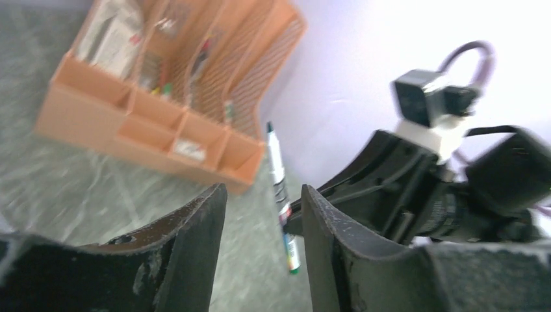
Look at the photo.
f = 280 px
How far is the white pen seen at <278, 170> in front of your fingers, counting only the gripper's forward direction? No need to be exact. The white pen seen at <278, 170> is 4 cm ahead.
